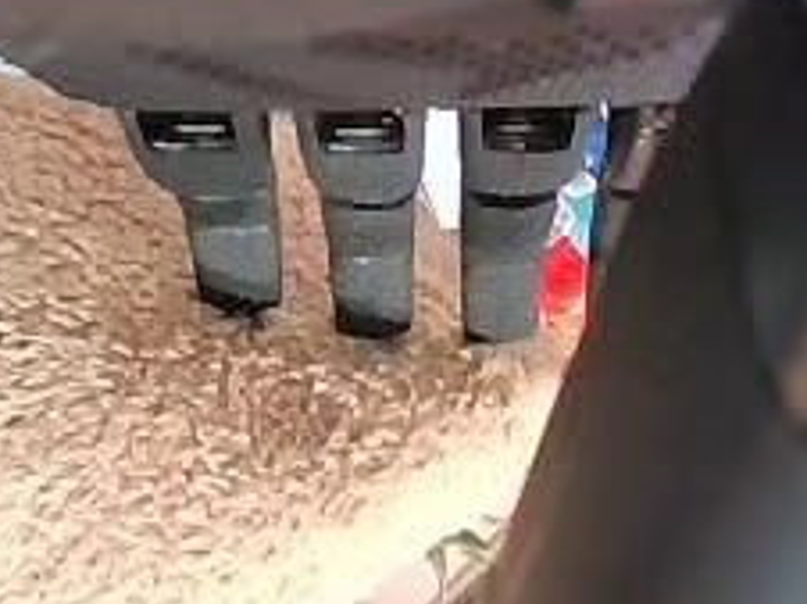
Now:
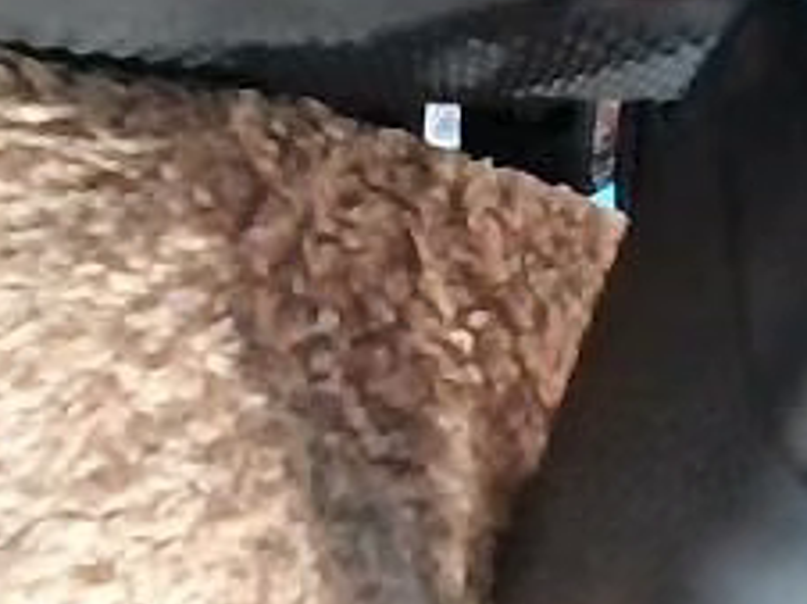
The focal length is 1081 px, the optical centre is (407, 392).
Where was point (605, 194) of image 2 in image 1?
hidden
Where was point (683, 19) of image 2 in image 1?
on the gripper
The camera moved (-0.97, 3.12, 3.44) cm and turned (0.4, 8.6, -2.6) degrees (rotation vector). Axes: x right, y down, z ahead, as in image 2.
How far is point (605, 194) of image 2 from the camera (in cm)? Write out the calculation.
Same point in image 1: hidden, so can't triangulate
Depth ~ 10.4 cm
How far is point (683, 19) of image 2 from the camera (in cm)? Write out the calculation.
Same point in image 1: it moves with the camera, so can't triangulate
Depth ~ 6.5 cm
